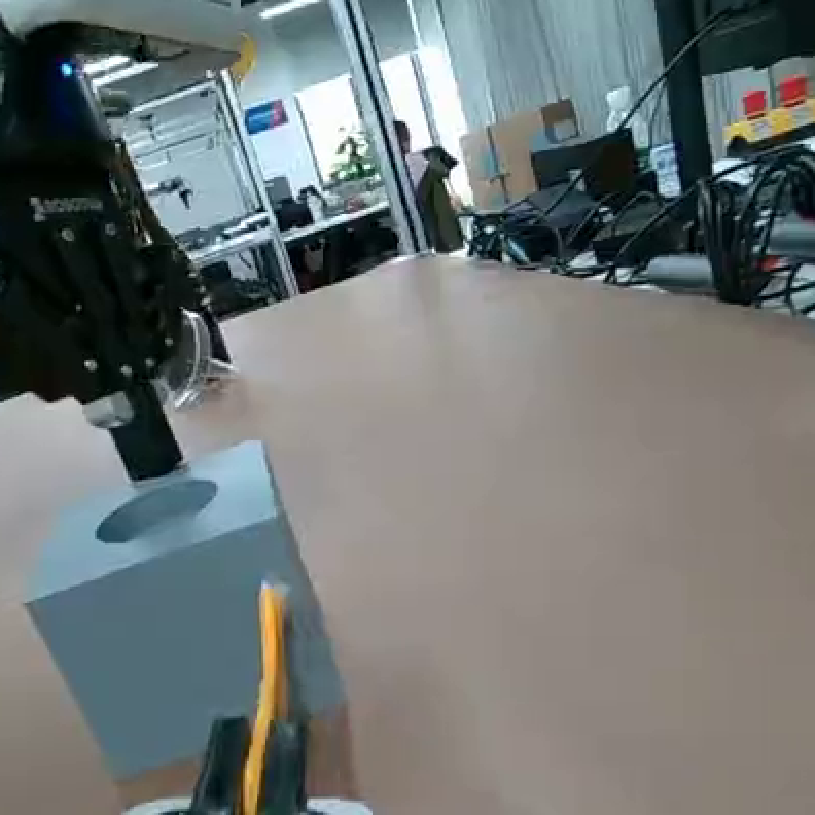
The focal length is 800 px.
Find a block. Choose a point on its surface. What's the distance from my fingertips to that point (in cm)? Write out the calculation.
Where the fingertips would meet: at (265, 756), depth ≈ 15.6 cm
Block: at (149, 575), depth ≈ 26.2 cm
Ahead = object depth − fingertip depth = 26.2 − 15.6 = 10.6 cm
Right of the fingertips ≈ -4.4 cm
Down from the fingertips ≈ -2.2 cm
Total distance = √(ahead² + right² + down²) = √(10.6² + (-4.4)² + (-2.2)²) = 11.7 cm
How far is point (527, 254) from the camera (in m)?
1.022
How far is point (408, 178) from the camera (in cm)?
137.4
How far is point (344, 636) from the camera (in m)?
0.334
